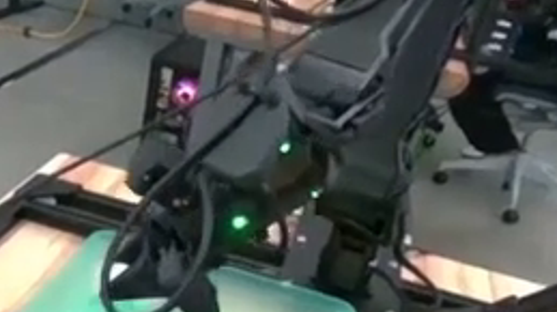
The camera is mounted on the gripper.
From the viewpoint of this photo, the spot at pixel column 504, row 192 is 3860mm away.
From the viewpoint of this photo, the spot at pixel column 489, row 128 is 3609mm away.
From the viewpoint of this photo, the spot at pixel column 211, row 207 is 497mm away.
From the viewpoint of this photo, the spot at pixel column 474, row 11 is 649mm away.
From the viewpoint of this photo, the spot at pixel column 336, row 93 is 535mm away.
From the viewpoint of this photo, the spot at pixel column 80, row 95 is 3803mm away.
